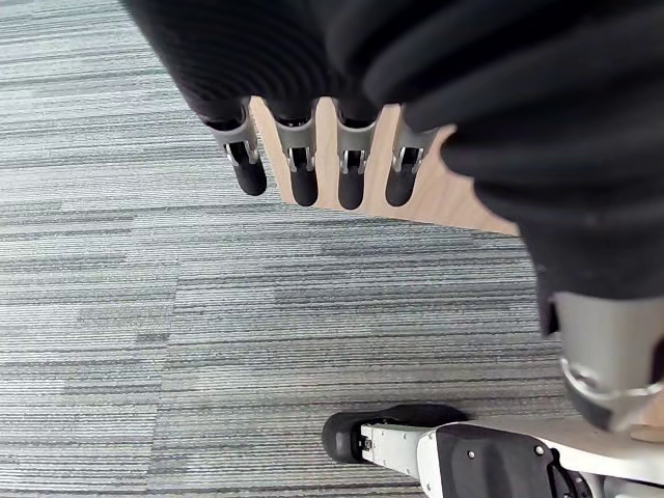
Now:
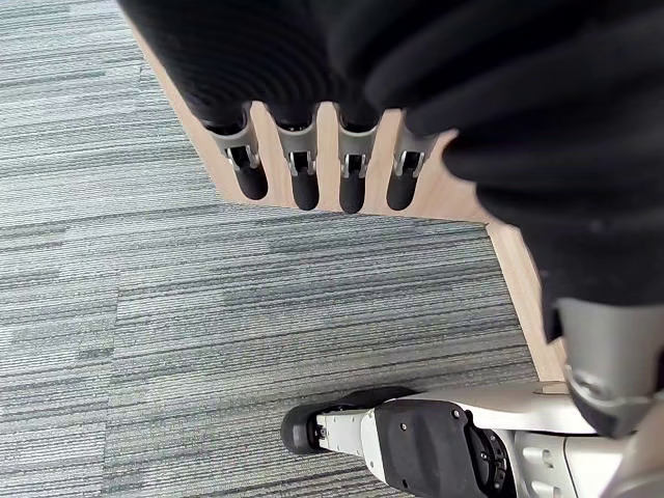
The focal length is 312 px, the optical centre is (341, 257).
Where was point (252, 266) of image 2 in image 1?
[303, 266]
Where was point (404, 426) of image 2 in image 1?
[471, 454]
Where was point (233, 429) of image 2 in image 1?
[276, 426]
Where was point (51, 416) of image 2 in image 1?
[108, 393]
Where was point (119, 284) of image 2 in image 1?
[179, 274]
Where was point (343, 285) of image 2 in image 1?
[393, 294]
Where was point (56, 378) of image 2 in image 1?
[115, 357]
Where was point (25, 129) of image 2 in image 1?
[100, 120]
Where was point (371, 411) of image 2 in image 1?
[432, 432]
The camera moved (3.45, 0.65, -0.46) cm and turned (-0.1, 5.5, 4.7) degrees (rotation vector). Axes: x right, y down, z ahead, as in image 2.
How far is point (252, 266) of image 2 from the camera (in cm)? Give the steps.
Same point in image 1: (303, 266)
Lens distortion: small
Without the rotation = (303, 266) rotated by (0.1, -5.5, -4.7) degrees = (273, 270)
Parallax in x = 273 − 252 = 21 px
Pixels from centre = 273 − 341 = -68 px
Depth = (focal length × move right − pixels from centre × move ahead) / parallax = (312 × 3.45 − (-68) × (-0.46)) / 21 = (1076.4 − 31.28) / 21 = 1045.12 / 21 = 49.8 cm
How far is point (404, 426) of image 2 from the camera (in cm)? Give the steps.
Same point in image 1: (471, 454)
Lens distortion: small
Without the rotation = (471, 454) rotated by (0.1, -5.5, -4.7) degrees = (452, 436)
Parallax in x = 452 − 404 = 48 px
Pixels from centre = 452 − 341 = 111 px
Depth = (focal length × move right − pixels from centre × move ahead) / parallax = (312 × 3.45 − 111 × (-0.46)) / 48 = (1076.4 − (-51.06)) / 48 = 1127.46 / 48 = 23.5 cm
